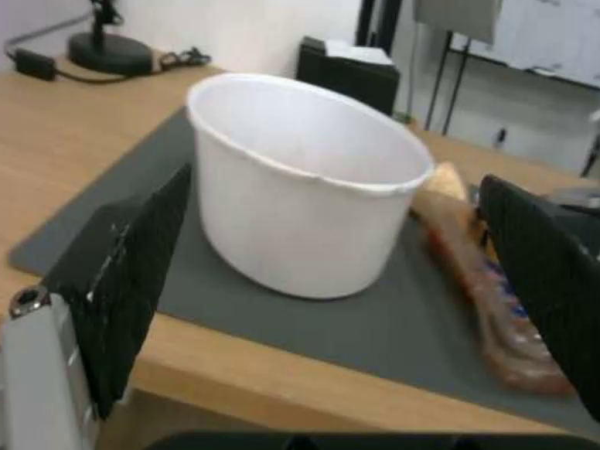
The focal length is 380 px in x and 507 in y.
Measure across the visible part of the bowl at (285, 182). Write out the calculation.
Physical size ≈ 22.0 cm
Opposite edges: (240, 273), (331, 91)
Size in the image = sqrt((331 - 240)^2 + (273 - 91)^2) = 203 px
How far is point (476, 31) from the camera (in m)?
1.738
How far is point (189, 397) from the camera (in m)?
0.254
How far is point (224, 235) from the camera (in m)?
0.313
